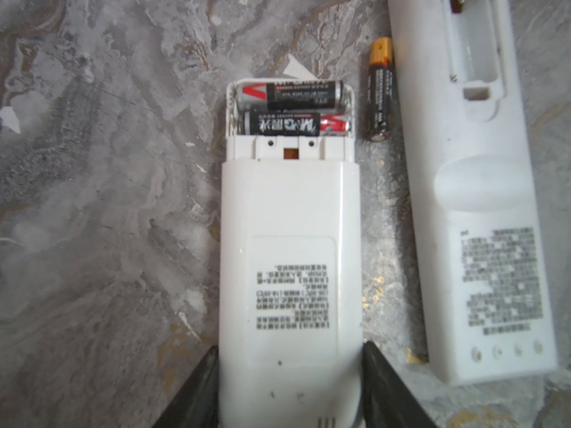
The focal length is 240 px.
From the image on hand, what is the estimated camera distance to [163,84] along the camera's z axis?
0.115 meters

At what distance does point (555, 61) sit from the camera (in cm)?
12.5

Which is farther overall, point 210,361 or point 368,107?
point 368,107

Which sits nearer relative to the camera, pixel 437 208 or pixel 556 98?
pixel 437 208

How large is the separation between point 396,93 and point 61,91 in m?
0.157

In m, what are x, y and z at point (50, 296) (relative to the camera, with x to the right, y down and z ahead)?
(-0.100, 0.033, 0.103)

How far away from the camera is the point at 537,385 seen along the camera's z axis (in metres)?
0.107

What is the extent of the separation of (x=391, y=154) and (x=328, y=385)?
9.6 cm

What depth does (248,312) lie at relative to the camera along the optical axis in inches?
3.31

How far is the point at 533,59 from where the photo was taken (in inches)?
4.90

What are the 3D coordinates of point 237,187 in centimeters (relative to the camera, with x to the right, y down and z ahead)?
(-1.7, -0.9, 8.9)

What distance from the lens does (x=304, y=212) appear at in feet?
0.288

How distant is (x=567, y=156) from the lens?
120 mm

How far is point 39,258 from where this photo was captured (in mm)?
105

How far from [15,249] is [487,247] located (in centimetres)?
19.6

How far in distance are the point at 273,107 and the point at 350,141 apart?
3.4cm

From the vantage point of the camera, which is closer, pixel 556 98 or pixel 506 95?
pixel 506 95
